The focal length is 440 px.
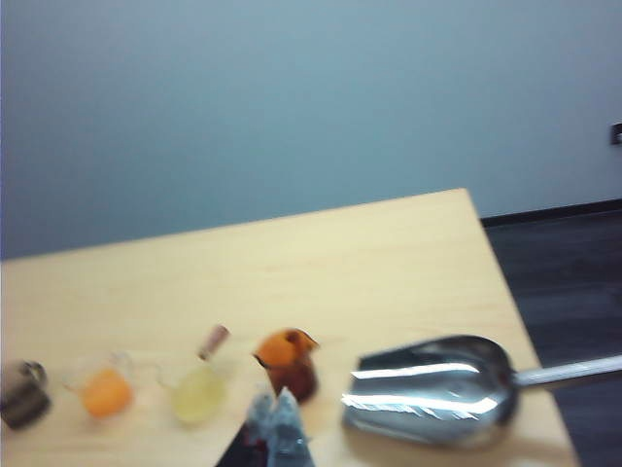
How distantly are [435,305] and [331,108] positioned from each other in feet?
4.265

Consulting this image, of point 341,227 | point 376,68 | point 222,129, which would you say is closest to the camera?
point 341,227

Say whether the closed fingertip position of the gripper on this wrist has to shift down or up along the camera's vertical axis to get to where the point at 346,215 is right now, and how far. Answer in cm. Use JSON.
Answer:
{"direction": "up", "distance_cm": 6.9}

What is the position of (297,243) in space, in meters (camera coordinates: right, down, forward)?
(-0.033, 0.021, 0.788)

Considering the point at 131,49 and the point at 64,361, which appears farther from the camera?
the point at 131,49

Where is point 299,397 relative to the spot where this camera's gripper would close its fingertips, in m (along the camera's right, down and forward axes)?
(-0.009, 0.138, 0.374)

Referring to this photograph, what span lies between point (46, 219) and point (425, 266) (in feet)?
7.242

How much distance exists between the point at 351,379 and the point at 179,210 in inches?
68.38

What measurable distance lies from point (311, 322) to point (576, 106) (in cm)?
161.5

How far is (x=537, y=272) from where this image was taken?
1739 mm

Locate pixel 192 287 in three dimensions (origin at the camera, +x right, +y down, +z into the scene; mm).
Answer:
(-206, 92, 738)

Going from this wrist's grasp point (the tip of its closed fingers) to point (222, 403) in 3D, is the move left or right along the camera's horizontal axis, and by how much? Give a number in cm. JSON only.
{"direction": "left", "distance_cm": 9.8}

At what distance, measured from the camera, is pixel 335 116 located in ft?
5.713

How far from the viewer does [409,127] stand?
1.756 metres

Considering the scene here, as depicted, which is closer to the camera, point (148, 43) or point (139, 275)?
point (139, 275)

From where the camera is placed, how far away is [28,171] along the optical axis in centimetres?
209.0

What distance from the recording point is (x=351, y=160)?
1835mm

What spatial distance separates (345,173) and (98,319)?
1.308 m

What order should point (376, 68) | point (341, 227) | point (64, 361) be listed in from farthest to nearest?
point (376, 68), point (341, 227), point (64, 361)

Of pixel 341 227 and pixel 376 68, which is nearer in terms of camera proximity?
pixel 341 227

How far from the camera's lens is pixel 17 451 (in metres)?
0.501

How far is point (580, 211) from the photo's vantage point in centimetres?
195.0

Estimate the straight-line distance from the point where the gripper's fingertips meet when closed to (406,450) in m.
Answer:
0.356

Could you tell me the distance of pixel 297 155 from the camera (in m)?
1.841

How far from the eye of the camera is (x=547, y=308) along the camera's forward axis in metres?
1.568

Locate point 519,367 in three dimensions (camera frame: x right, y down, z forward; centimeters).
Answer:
(20.6, 13.7, 45.2)

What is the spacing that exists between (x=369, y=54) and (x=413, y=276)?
121.7 centimetres
